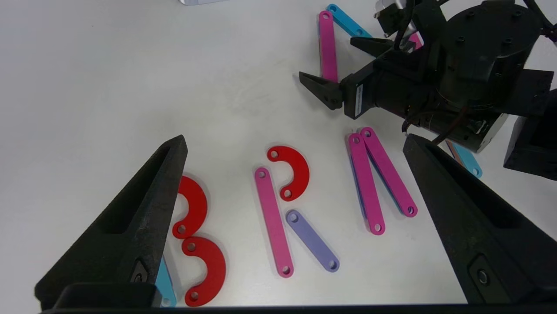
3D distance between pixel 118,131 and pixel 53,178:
3.2 in
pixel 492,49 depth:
7.9 in
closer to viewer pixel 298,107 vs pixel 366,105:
pixel 366,105
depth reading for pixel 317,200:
13.7 in
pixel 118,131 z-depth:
12.6 in
